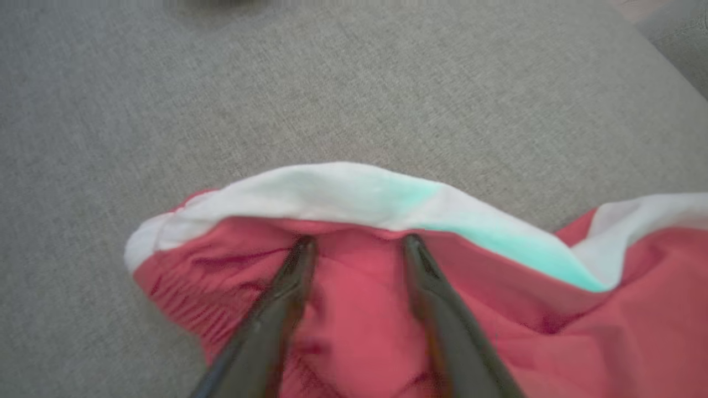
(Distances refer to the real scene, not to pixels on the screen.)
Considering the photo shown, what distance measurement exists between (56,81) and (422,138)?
0.552ft

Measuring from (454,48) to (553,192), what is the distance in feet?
0.273

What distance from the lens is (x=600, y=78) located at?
0.141 meters

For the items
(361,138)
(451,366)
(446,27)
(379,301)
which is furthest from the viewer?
(446,27)

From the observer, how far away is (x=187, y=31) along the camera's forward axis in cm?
12.4

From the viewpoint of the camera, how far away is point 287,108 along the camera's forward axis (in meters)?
0.115

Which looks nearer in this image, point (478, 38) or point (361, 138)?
point (361, 138)

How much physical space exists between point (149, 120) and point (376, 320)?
4.77 inches

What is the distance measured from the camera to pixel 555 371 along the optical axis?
86 mm

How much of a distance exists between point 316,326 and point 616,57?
220 mm

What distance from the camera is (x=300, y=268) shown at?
0.284ft

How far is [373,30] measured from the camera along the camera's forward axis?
13.1cm

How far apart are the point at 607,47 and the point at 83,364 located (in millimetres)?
296

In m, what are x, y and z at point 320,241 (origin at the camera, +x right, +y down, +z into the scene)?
(-0.012, 0.007, 0.101)

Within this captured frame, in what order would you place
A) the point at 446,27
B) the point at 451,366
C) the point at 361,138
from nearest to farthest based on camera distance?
the point at 451,366
the point at 361,138
the point at 446,27

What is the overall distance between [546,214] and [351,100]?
95 mm

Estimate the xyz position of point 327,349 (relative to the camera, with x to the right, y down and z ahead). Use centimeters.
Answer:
(-0.8, 4.0, 8.5)

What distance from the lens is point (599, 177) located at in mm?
119

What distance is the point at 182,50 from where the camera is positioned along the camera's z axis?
12.1 centimetres

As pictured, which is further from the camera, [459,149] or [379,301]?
[459,149]

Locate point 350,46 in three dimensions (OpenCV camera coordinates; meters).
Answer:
(-0.002, -0.082, 0.127)

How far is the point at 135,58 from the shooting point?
0.119 metres

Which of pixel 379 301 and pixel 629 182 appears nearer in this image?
pixel 379 301
